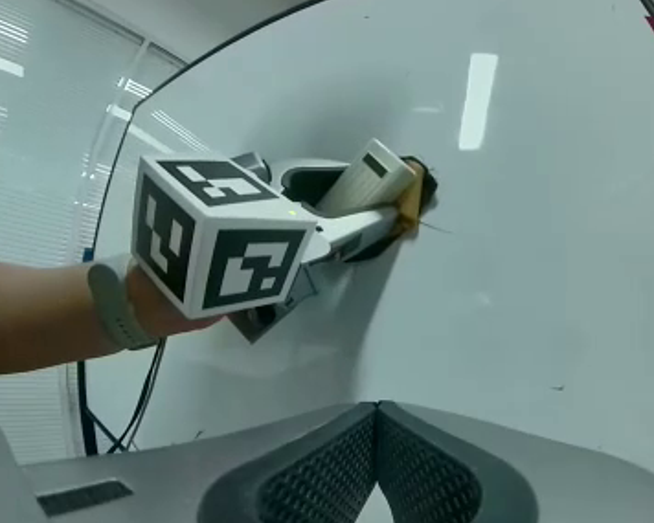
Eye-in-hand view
- The eraser at (x=383, y=178) is how far from the camera?
- ~22.8 centimetres
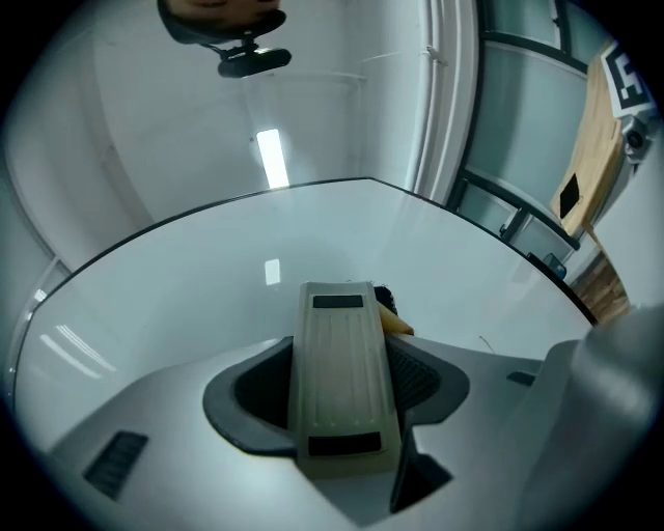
- The eraser at (x=342, y=367) is how far from the camera?
- ~6.6 centimetres
